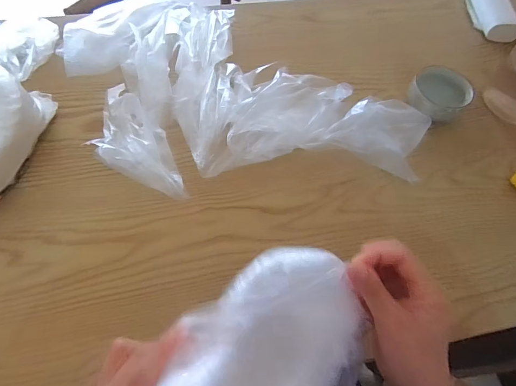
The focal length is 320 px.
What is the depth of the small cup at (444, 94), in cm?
48.4
